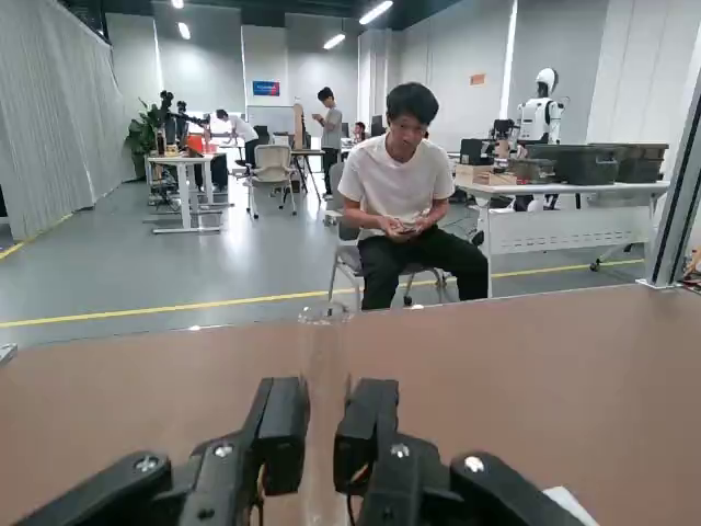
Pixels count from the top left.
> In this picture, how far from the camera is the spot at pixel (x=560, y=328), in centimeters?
63.6 cm
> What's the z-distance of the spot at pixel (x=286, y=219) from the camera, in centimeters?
485.5 cm
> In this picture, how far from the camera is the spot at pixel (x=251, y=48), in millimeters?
6057 mm
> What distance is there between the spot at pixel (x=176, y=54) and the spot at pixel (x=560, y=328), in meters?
6.773 m
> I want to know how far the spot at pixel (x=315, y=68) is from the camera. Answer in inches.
246.9 in
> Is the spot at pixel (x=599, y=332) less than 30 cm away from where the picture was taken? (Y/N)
N
